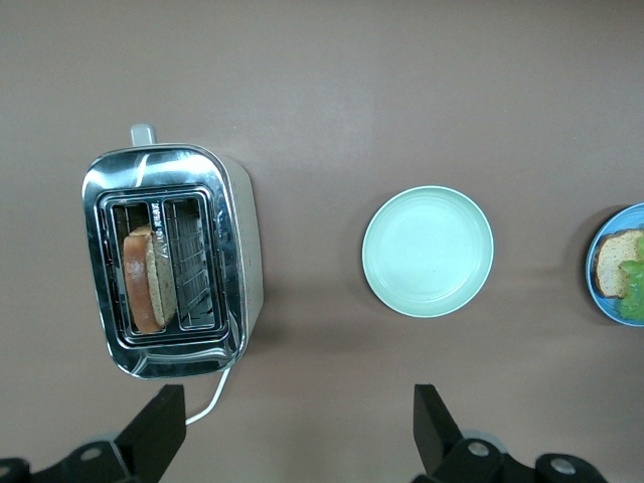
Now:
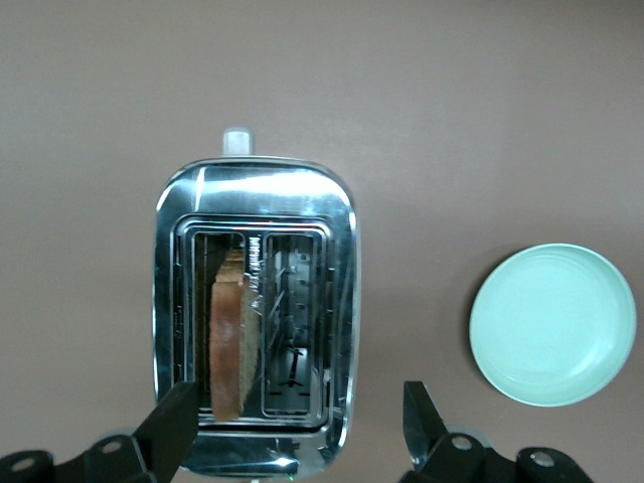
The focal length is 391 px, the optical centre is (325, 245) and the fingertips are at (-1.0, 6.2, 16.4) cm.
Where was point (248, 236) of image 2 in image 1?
[150, 203]
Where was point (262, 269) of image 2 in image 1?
[163, 225]
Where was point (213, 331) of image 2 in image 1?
[126, 268]
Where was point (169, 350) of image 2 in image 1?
[106, 291]
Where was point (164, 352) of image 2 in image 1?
[103, 293]
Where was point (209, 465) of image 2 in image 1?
[149, 370]
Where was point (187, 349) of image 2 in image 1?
[120, 289]
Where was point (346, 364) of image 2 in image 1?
[235, 287]
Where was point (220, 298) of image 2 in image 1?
[129, 245]
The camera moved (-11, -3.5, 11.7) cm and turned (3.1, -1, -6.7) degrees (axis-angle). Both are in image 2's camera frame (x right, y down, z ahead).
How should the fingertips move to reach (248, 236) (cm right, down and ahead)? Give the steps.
In image 1: (150, 203)
Lens distortion: small
Without the rotation = (150, 203) rotated by (-3.1, 1, 6.7) degrees = (164, 205)
Shift in x = 164 − 248 = -84 px
Pixels from centre = 164 − 325 = -161 px
Depth = (focal length × move right − pixels from centre × move ahead) ÷ shift = (391 × (-11) − (-161) × 11.7) ÷ (-84) = (-4301 − (-1883.7)) ÷ (-84) = -2417.3 ÷ (-84) = 28.8 cm
Right of the camera = (x − centre x) × depth ÷ focal length = (248 − 325) × 28.8 ÷ 391 = -5.7 cm
Down from the camera = (y − centre y) × depth ÷ focal length = (236 − 245) × 28.8 ÷ 391 = -0.7 cm
From the fingertips = (right, down, depth) − fingertips = (-5.7, -0.7, 28.8) − (-1.0, 6.2, 16.4) = (-4.7, -6.9, 12.4) cm
Would the fingertips close on that exact spot? no
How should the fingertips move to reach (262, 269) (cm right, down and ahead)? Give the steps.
In image 1: (163, 225)
Lens distortion: small
Without the rotation = (163, 225) rotated by (-3.1, 1, 6.7) degrees = (173, 228)
Shift in x = 173 − 262 = -89 px
Pixels from centre = 173 − 325 = -152 px
Depth = (focal length × move right − pixels from centre × move ahead) ÷ shift = (391 × (-11) − (-152) × 11.7) ÷ (-89) = (-4301 − (-1778.4)) ÷ (-89) = -2522.6 ÷ (-89) = 28.3 cm
Right of the camera = (x − centre x) × depth ÷ focal length = (262 − 325) × 28.3 ÷ 391 = -4.6 cm
Down from the camera = (y − centre y) × depth ÷ focal length = (269 − 245) × 28.3 ÷ 391 = 1.7 cm
From the fingertips = (right, down, depth) − fingertips = (-4.6, 1.7, 28.3) − (-1.0, 6.2, 16.4) = (-3.6, -4.5, 11.9) cm
Would the fingertips close on that exact spot? no
